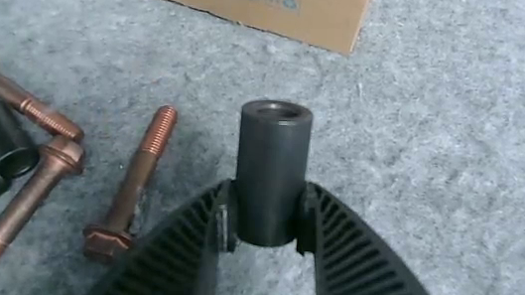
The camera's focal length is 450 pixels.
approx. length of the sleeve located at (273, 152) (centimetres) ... 3.8
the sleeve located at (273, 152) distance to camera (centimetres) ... 10.9
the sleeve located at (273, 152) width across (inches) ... 0.7
